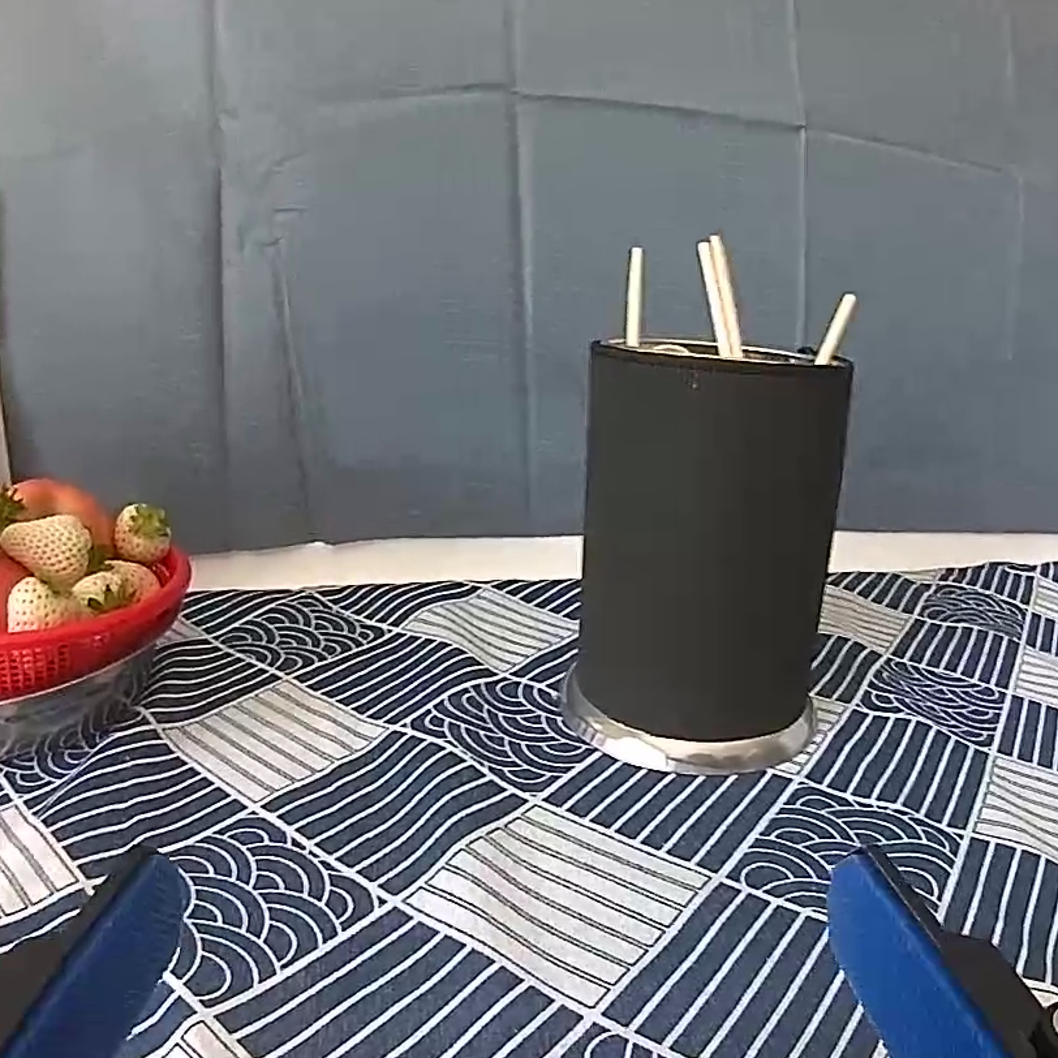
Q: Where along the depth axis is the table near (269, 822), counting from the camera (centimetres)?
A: Depth: 27.9 centimetres.
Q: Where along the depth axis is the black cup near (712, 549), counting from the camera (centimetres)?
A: Depth: 28.4 centimetres.
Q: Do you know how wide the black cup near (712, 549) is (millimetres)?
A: I'd say 98 millimetres.
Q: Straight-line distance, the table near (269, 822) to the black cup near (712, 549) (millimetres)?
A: Somewhere around 190 millimetres.
